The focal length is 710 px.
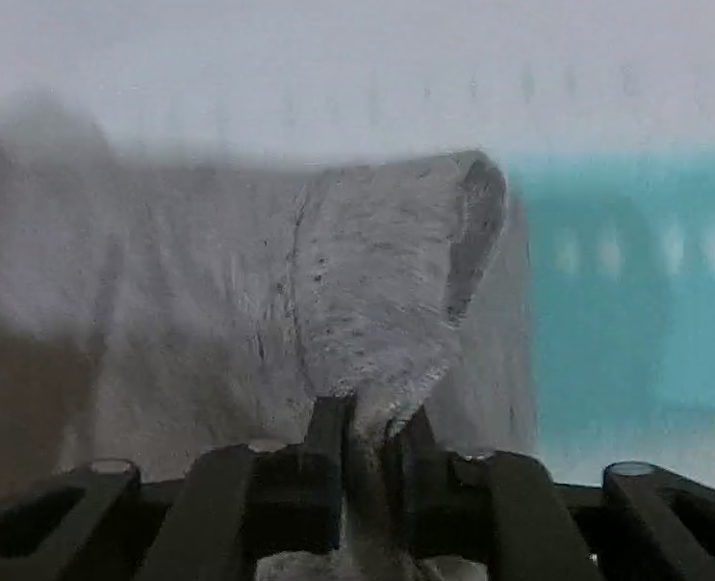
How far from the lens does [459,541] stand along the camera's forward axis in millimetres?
95

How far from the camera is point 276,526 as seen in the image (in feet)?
0.311

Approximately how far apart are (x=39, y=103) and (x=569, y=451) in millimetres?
306

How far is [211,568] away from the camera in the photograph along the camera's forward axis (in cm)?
6.8

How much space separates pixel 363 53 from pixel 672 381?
0.194 metres

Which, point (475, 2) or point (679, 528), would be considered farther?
point (475, 2)

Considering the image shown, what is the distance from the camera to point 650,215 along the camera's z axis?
9.62 inches

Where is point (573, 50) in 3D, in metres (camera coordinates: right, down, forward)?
(0.094, -0.104, 0.286)

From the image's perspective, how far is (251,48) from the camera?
0.323 m

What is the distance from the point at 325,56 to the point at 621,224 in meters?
0.153

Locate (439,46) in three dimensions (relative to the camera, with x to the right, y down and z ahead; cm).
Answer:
(3.6, -10.8, 30.0)

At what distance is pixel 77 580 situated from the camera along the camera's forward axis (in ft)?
0.219

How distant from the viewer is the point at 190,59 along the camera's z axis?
32.8 centimetres

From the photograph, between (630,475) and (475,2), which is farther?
(475,2)

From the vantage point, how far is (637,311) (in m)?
0.229

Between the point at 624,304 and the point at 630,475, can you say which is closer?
the point at 630,475

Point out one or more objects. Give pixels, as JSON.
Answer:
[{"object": "grey pants", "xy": [374, 286]}]

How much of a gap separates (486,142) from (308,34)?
0.356 feet
